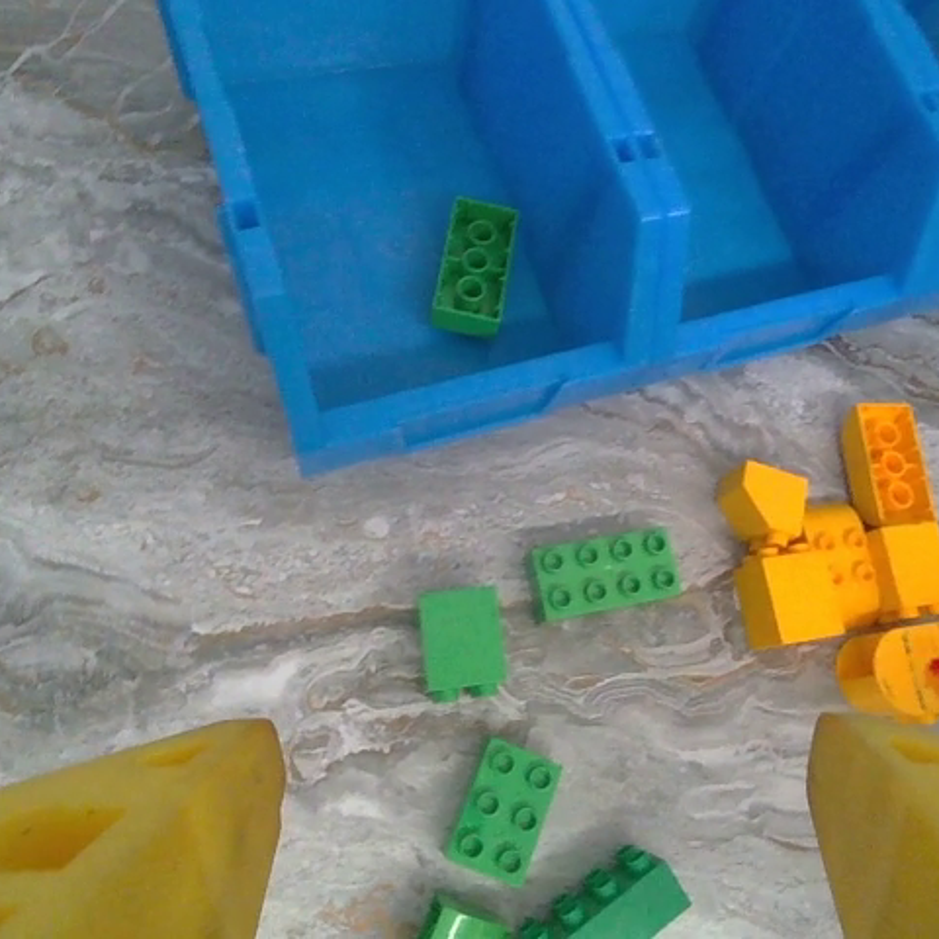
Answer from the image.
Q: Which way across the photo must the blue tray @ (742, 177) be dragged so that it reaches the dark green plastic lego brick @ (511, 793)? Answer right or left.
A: Left
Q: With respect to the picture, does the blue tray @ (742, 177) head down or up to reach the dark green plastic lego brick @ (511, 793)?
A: Down
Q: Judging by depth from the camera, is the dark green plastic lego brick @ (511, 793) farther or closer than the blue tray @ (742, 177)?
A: Closer
